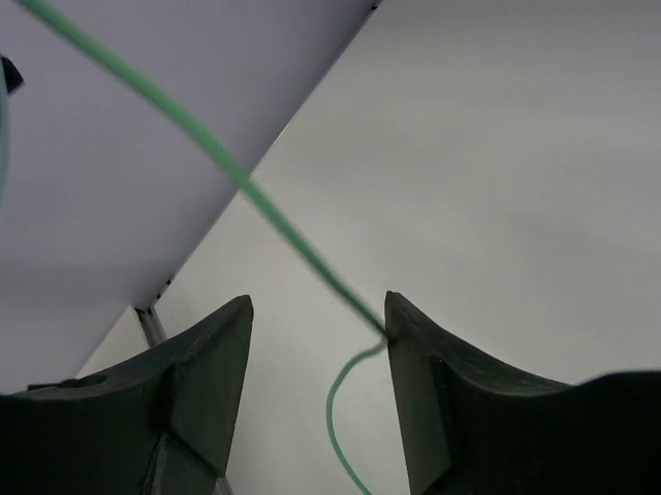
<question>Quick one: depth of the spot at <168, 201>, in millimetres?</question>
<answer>About 677 mm from the camera.</answer>
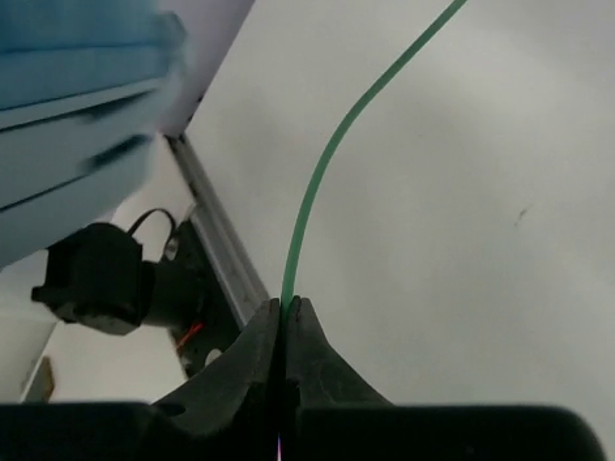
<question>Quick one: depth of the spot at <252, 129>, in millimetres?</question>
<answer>About 529 mm from the camera.</answer>
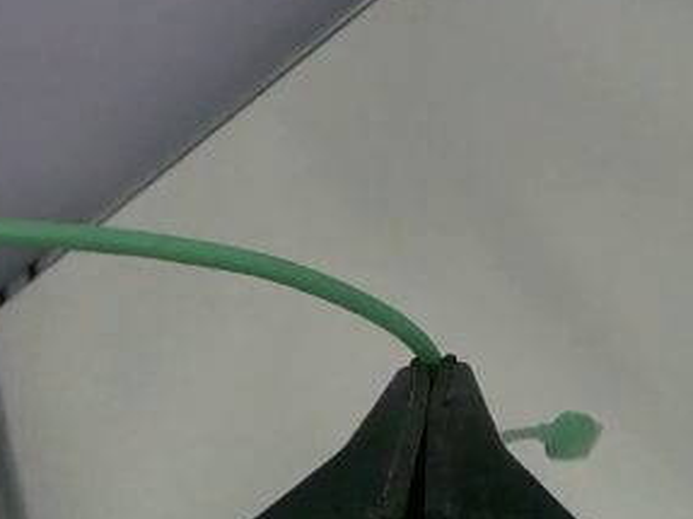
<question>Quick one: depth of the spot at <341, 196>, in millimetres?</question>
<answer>About 575 mm from the camera.</answer>
